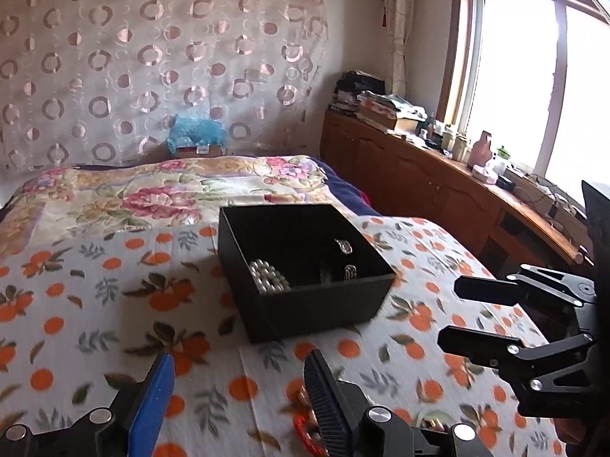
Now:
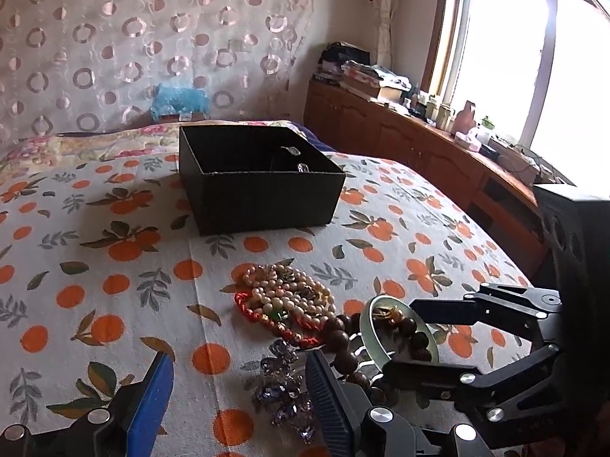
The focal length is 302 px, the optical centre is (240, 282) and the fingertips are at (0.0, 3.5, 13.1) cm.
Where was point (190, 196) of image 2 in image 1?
[233, 289]
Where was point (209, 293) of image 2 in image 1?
[266, 415]
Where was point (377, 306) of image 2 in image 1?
[423, 420]
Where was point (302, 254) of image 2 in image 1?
[351, 360]
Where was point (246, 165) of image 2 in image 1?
[292, 258]
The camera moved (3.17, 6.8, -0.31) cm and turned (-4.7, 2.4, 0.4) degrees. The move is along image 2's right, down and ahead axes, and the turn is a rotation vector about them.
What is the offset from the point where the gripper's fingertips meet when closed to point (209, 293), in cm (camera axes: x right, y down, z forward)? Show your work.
Match in image 1: (266, 415)
Lens distortion: too large to triangulate
Estimated depth ≈ 20.3 cm
Right of the camera = (x - centre x) · depth / focal length = (209 - 240) · 20.3 / 302 = -2.1 cm
Down from the camera = (y - centre y) · depth / focal length = (293 - 282) · 20.3 / 302 = 0.7 cm
Offset = (right, down, depth) - fingertips = (-2.1, 0.7, 20.3) - (0.0, 3.5, 13.1) = (-2.1, -2.8, 7.2) cm
Would closing now pinch that exact spot? no
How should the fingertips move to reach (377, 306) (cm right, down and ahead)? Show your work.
Match in image 1: (423, 420)
Lens distortion: too large to triangulate
Estimated depth ≈ 18.7 cm
Right of the camera ≈ 9.2 cm
Down from the camera ≈ 1.6 cm
Offset = (right, down, depth) - fingertips = (9.2, 1.6, 18.7) - (0.0, 3.5, 13.1) = (9.2, -1.9, 5.6) cm
Would closing now pinch that exact spot? no
